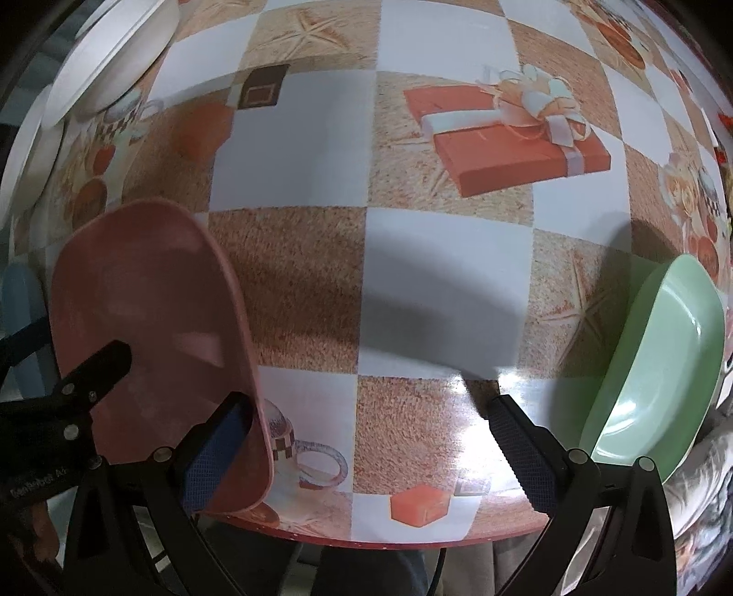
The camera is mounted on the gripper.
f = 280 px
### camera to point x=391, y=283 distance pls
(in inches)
around 4.1 in

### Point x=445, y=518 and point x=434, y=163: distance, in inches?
around 7.0 in

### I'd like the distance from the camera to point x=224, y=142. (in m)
around 0.097 m

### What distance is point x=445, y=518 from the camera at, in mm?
around 126 mm

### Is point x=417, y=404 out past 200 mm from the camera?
no

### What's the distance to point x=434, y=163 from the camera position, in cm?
around 9.3 cm

